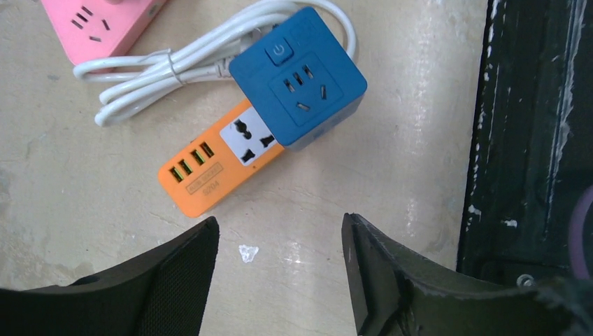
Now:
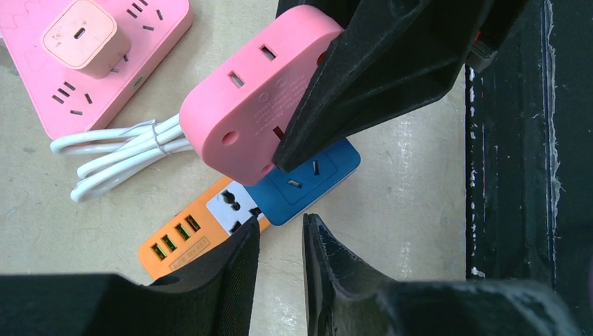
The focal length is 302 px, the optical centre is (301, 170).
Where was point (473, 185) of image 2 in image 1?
[480, 127]
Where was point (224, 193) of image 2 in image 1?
[237, 122]
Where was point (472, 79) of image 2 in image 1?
[493, 17]
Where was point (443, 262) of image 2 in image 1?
[442, 199]
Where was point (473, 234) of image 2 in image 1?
[475, 175]
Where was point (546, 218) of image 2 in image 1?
[549, 162]
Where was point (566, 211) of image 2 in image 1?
[570, 155]
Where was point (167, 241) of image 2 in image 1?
[183, 165]
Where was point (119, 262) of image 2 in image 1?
[141, 186]
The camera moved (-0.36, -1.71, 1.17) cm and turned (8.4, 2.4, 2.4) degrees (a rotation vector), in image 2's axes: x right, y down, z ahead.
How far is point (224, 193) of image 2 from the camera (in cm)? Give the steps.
Match in image 1: (237, 122)
Lens distortion: small
With the camera's turn undone = (237, 122) rotated by (-8.4, -2.4, -2.4) degrees = (223, 169)
Shift in y = 169 − 193 = -24 px
Pixels from centre = 169 − 170 = -1 px
Depth = (focal length × move down − pixels from centre × move ahead) / shift = (302 × (-1.71) − (-1) × 1.17) / (-24) = (-516.42 − (-1.17)) / (-24) = -515.25 / (-24) = 21.5 cm
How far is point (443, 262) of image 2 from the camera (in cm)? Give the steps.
Match in image 1: (442, 199)
Lens distortion: small
With the camera's turn undone = (442, 199) rotated by (-8.4, -2.4, -2.4) degrees = (432, 238)
Shift in y = 238 − 262 = -24 px
Pixels from centre = 238 − 170 = 68 px
Depth = (focal length × move down − pixels from centre × move ahead) / shift = (302 × (-1.71) − 68 × 1.17) / (-24) = (-516.42 − 79.56) / (-24) = -595.98 / (-24) = 24.8 cm
